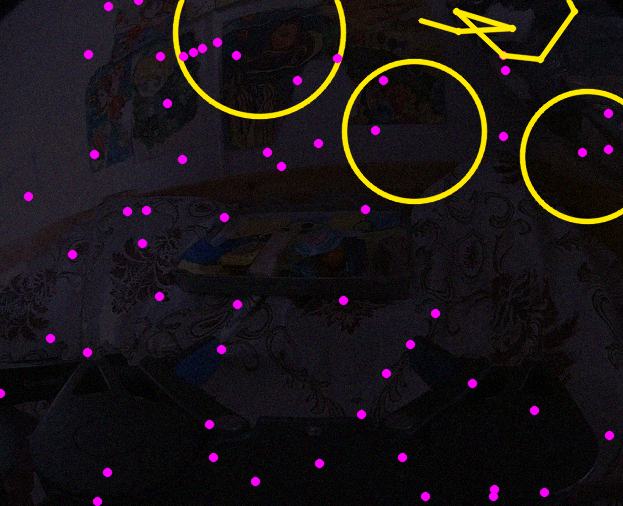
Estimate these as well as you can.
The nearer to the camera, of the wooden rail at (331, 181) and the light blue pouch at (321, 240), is the light blue pouch.
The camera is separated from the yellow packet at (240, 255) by 42.4 centimetres.
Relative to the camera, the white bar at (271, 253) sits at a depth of 43.2 centimetres.
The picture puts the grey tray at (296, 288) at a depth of 37.6 centimetres.
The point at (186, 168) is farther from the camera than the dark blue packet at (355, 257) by 26.2 centimetres.
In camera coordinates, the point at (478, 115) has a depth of 52.2 centimetres.
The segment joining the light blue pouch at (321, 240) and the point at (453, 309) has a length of 20.6 centimetres.
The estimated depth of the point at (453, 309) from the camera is 31.6 centimetres.
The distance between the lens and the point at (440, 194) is 44.5 centimetres.
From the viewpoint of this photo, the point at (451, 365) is 8.8 centimetres away.
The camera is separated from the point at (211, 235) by 52.3 centimetres.
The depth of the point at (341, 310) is 33.5 centimetres.
